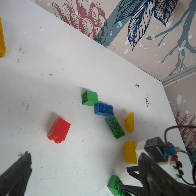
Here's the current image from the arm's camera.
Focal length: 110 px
> need width of the small green brick at [89, 98]
Round it. Tell me briefly.
About 5 centimetres, judging by the image.
> What's the distance from my viewpoint to the long green brick at [115, 126]? Round it. Answer in a sentence.
I'd say 35 centimetres.
